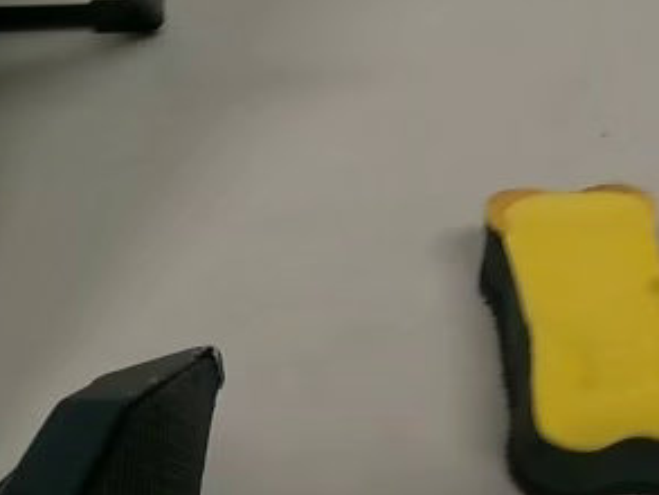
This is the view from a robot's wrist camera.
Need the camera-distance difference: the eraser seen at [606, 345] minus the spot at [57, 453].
That's about 82 mm.
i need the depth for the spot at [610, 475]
The spot at [610, 475] sits about 145 mm away.
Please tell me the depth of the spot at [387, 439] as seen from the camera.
Around 164 mm.
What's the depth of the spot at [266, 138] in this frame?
Somewhere near 224 mm.
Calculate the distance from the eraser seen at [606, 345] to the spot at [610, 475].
About 23 mm apart.
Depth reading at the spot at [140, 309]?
Maybe 186 mm.
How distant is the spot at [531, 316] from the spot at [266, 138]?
Around 92 mm.
